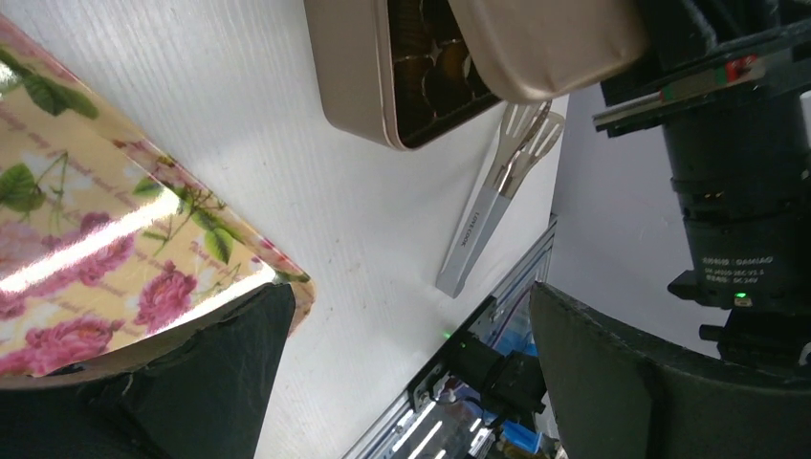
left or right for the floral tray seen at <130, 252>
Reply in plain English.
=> In the photo, the floral tray seen at <130, 252> is found to the left of the gripper.
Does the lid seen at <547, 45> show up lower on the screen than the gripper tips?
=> No.
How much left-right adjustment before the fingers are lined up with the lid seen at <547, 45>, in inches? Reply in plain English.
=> Compared with the fingertips, the lid seen at <547, 45> sits off to the side by 2.2 inches to the right.
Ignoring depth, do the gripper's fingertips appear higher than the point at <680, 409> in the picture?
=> Yes.
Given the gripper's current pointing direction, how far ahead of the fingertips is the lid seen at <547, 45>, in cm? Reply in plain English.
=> The remaining forward travel before the fingers are even with the lid seen at <547, 45> is 8.3 centimetres.
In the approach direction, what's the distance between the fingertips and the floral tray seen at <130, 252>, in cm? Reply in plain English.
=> For the fingertips to be even with the floral tray seen at <130, 252>, the arm must advance 3.8 centimetres.
